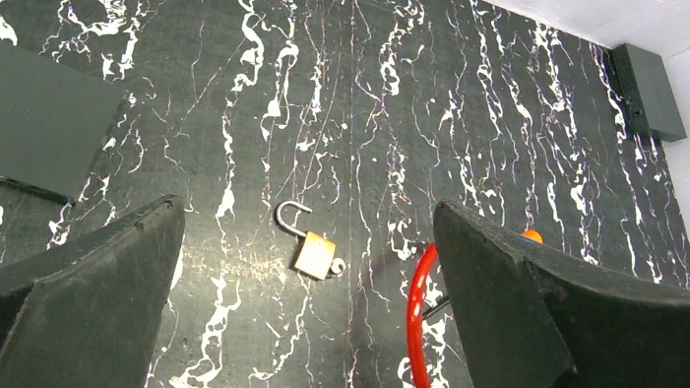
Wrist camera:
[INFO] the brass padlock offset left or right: Right by 0.5 cm.
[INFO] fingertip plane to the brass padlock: 9.1 cm.
